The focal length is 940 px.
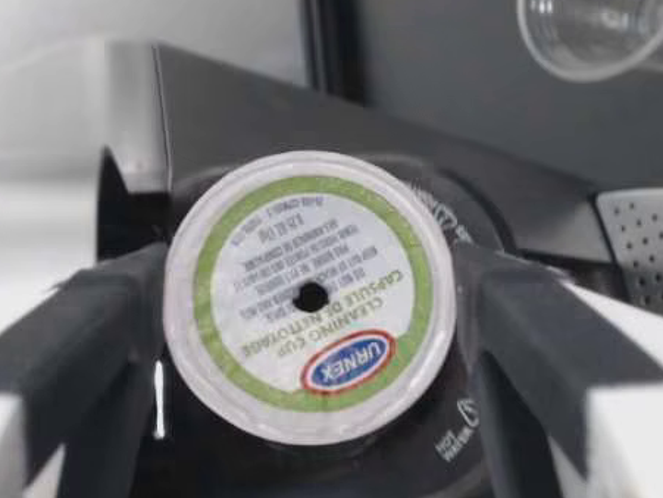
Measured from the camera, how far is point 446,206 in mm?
228

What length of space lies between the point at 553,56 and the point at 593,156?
7.4 cm

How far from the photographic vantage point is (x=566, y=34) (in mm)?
444

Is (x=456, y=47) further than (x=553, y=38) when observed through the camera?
Yes

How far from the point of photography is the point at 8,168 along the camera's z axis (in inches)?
8.44

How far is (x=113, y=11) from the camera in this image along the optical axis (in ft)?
2.175

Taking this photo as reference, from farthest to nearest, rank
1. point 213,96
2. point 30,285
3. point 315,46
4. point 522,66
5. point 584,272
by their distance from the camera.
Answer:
point 315,46 > point 522,66 > point 584,272 > point 213,96 > point 30,285

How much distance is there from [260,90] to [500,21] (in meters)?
0.261

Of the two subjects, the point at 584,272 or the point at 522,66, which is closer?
the point at 584,272

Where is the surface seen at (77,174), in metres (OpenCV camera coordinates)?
(-0.058, -0.017, 0.215)

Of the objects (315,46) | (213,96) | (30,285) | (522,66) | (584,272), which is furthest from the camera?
(315,46)

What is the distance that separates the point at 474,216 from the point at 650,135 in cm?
26.6

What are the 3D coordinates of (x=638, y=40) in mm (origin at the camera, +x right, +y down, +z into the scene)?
(153, -104, 466)

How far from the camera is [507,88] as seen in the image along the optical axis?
532 mm

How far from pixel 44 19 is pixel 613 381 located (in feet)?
2.071

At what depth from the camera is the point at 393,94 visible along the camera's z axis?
0.609m

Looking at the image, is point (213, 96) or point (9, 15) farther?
point (9, 15)

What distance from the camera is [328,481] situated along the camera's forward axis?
0.222 meters

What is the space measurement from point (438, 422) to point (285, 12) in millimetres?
513

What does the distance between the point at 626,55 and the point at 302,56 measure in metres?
0.270

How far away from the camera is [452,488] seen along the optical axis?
20.8cm

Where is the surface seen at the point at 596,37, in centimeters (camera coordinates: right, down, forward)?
(12.8, -10.3, 45.4)

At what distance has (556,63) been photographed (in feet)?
1.405
